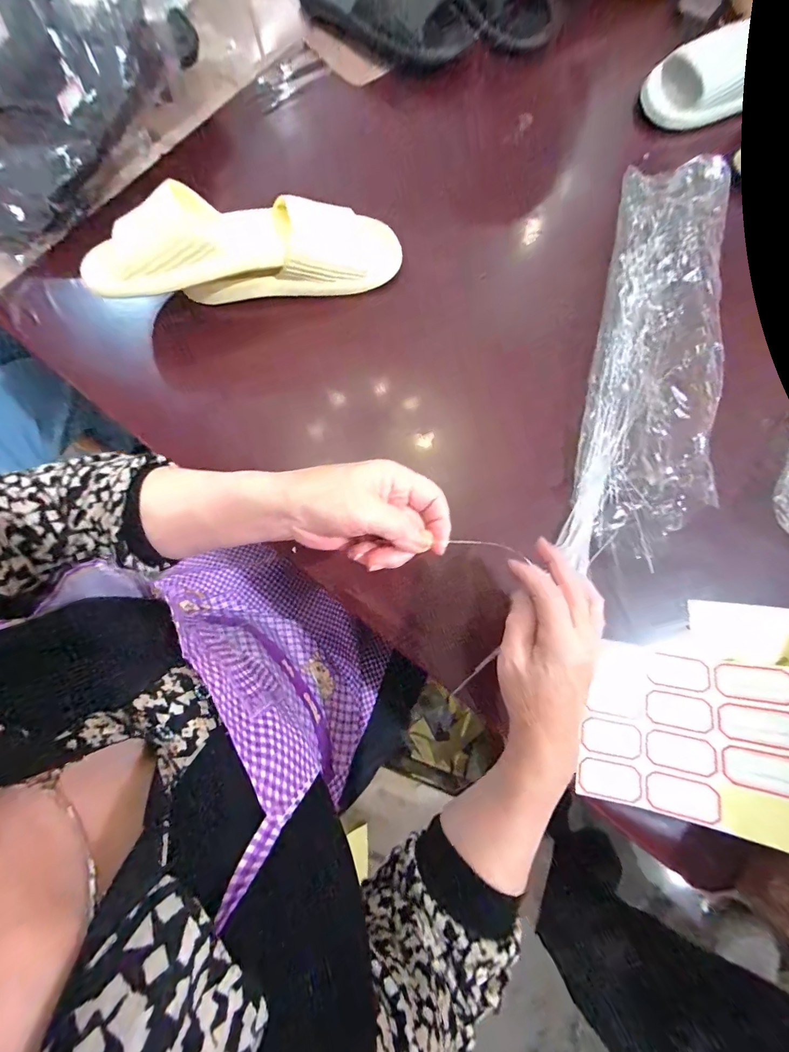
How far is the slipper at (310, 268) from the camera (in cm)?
45.6
